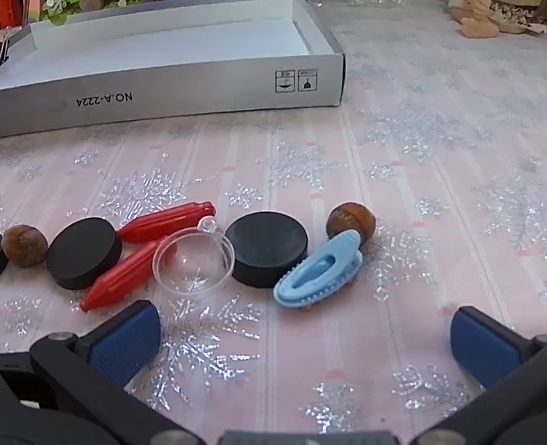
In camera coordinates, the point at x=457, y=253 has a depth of 18.4 centimetres.
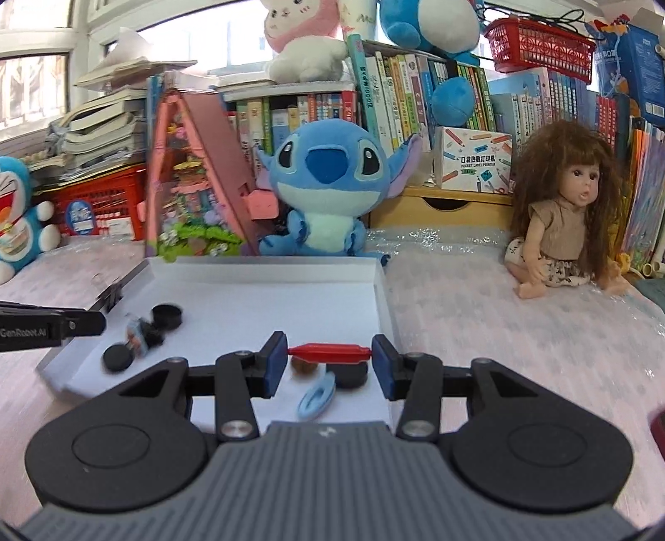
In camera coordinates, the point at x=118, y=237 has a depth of 48.3 centimetres.
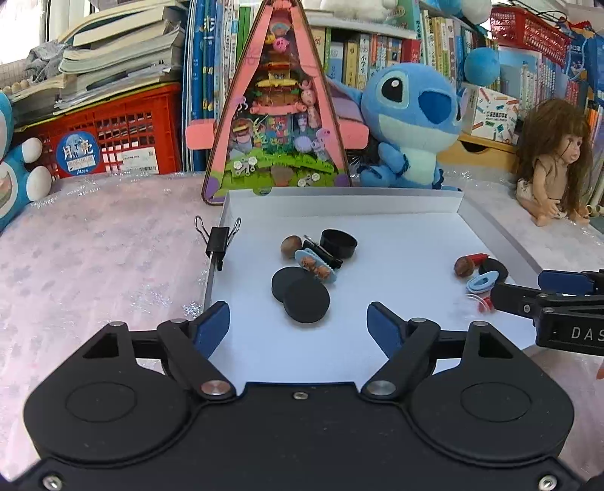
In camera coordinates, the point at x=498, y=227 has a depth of 27.2 centimetres.
